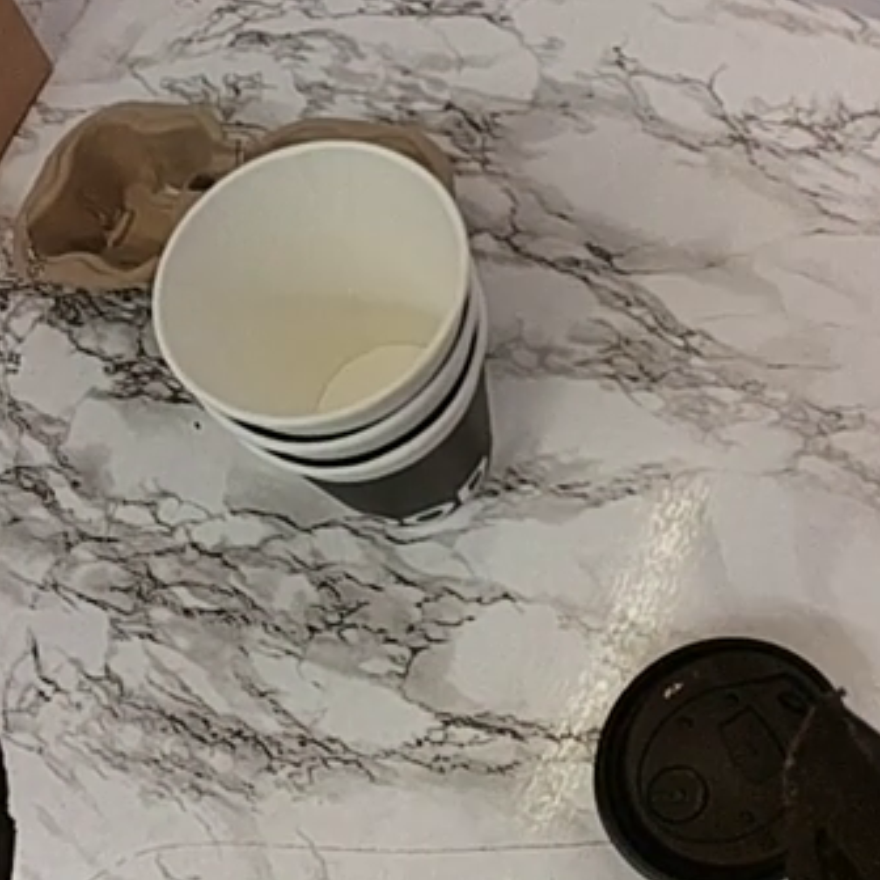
In this picture, the black lid is positioned, with respect to the cup, to the right.
Vertical direction of the black lid from the cup in the frame: down
